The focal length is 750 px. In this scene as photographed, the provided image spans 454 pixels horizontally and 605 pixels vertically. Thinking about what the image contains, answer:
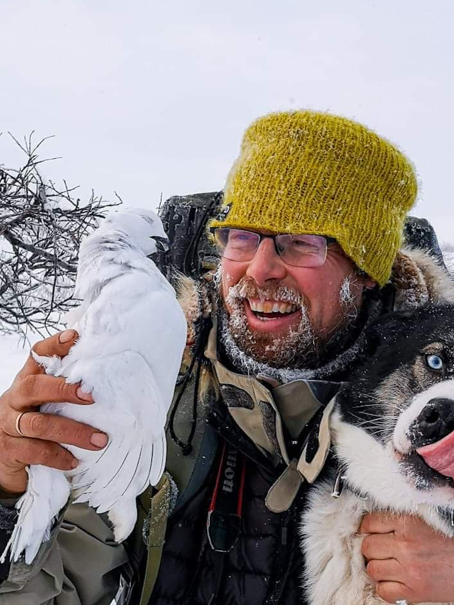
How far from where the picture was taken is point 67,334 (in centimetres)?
128

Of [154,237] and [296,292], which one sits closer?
[154,237]

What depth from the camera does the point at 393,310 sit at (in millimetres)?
2092

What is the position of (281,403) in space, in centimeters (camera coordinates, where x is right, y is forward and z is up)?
(15, 197, -27)

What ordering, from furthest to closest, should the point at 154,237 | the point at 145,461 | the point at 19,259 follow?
1. the point at 19,259
2. the point at 154,237
3. the point at 145,461

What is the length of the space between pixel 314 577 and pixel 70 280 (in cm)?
224

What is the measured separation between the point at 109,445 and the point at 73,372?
0.13m

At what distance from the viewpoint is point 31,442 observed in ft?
4.13

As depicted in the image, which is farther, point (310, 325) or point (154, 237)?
point (310, 325)

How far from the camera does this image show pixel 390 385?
1.85 m

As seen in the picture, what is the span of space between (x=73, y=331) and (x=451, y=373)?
95cm

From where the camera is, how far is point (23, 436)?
125 centimetres

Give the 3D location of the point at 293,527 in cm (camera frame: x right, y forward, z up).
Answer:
(17, 191, -59)

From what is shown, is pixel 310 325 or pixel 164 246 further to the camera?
pixel 310 325

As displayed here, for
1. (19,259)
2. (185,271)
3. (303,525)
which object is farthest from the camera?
(19,259)

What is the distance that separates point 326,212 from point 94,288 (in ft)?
2.97

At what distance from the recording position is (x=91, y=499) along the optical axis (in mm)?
1299

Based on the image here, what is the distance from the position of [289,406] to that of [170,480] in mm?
386

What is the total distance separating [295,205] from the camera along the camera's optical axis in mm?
2074

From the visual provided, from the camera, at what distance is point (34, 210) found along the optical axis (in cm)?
315

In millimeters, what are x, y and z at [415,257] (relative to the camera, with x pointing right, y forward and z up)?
(614, 2402, 146)

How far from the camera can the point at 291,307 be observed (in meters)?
2.04

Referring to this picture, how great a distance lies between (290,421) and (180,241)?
694mm
